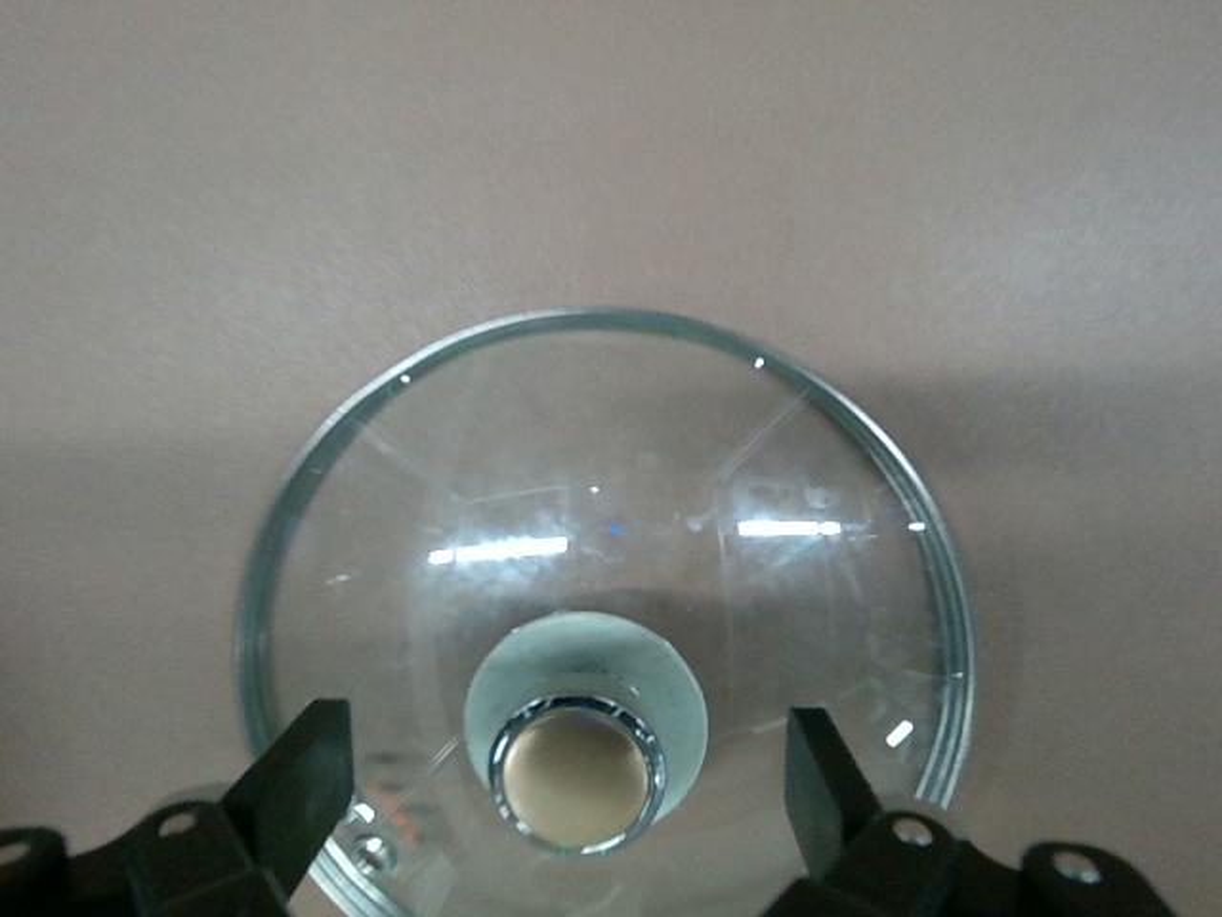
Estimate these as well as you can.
Find a tan knob. Give the pixel, then the depth in m. It may not be in the frame, in which case answer can't see it.
Answer: (579, 772), 0.18 m
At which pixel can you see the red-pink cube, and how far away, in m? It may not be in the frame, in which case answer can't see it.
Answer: can't see it
